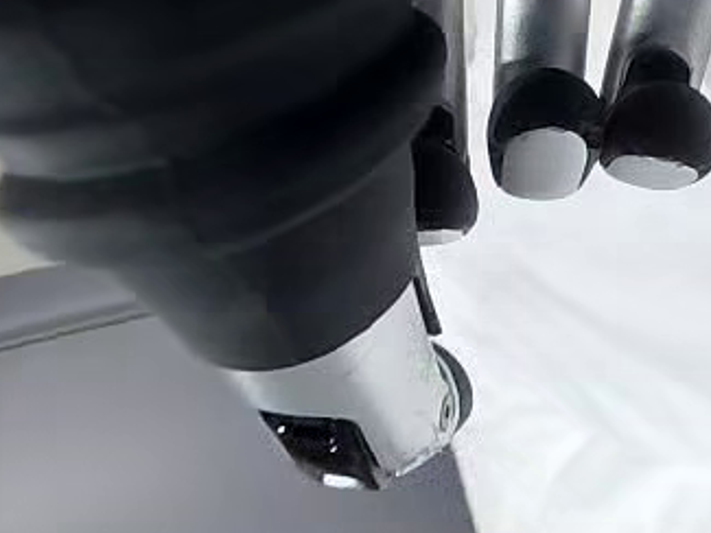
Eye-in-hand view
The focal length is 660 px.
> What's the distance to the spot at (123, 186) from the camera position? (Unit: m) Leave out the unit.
0.061
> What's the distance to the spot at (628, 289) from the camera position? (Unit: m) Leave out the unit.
0.357
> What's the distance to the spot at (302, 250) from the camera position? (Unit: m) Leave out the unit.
0.068
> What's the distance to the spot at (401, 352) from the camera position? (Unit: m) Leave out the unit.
0.096
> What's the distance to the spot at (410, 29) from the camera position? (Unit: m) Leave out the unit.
0.066
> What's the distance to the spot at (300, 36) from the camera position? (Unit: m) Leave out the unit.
0.057
